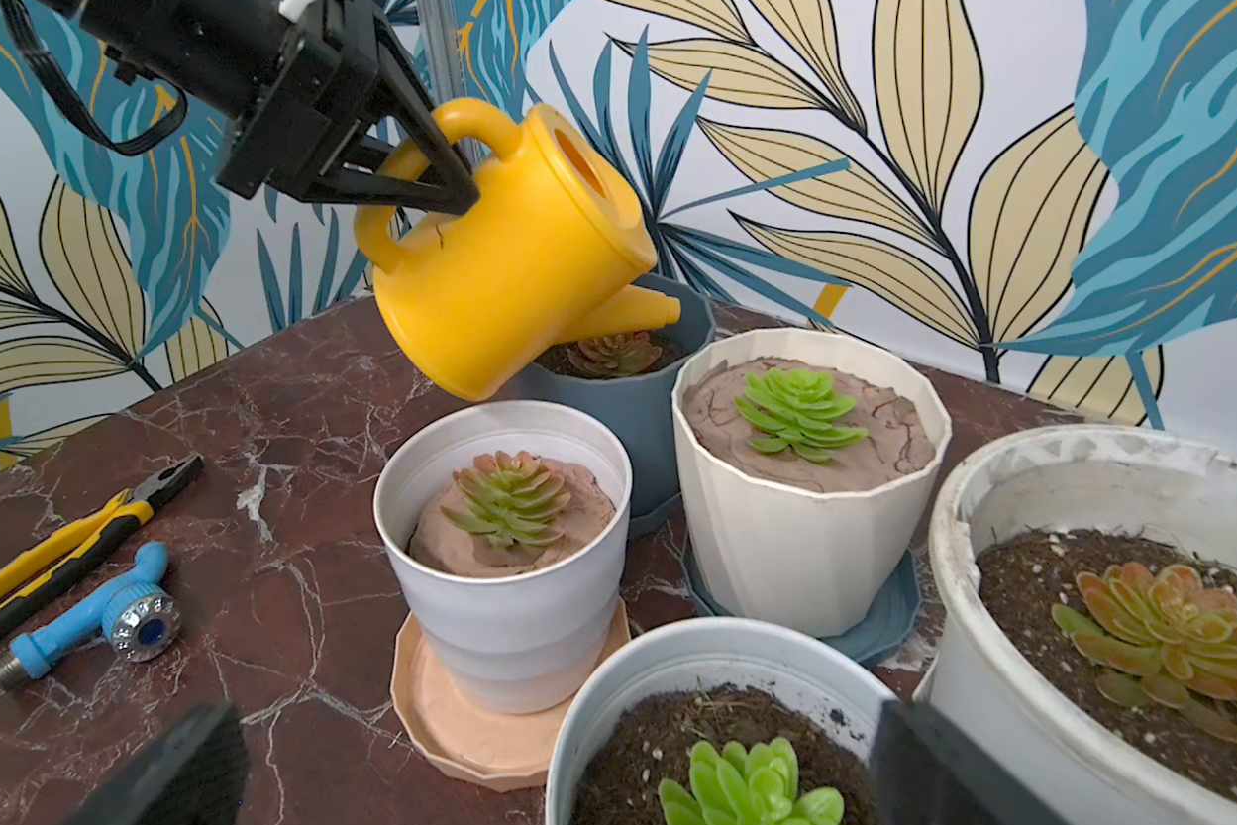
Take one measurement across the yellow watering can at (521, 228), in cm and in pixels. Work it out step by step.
Real span ~ 14.0 cm
Opposite edges: (373, 288), (629, 185)
Span in pixels = sqrt((629 - 373)**2 + (288 - 185)**2) = 276 px
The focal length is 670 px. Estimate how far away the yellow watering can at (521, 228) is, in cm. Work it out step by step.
Depth = focal length * real span / span in pixels = 670 * 14.0 / 276 = 34.0 cm
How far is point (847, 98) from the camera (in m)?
0.567
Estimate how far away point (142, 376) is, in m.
0.720
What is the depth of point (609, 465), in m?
0.361
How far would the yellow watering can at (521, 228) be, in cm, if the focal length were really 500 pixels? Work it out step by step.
Depth = focal length * real span / span in pixels = 500 * 14.0 / 276 = 25.4 cm
